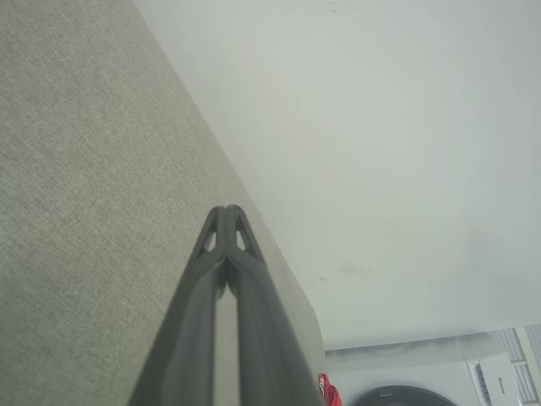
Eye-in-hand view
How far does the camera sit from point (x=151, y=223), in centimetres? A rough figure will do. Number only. 22
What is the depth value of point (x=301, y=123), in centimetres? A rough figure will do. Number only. 64
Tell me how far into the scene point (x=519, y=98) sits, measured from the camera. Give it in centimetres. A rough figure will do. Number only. 62
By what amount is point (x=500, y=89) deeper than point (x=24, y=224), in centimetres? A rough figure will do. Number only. 47
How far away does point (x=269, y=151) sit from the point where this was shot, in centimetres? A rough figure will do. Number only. 68
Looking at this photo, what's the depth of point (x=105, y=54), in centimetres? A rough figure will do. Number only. 23
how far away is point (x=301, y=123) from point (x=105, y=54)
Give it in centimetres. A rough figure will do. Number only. 46
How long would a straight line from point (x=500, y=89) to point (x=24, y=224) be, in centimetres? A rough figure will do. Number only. 81
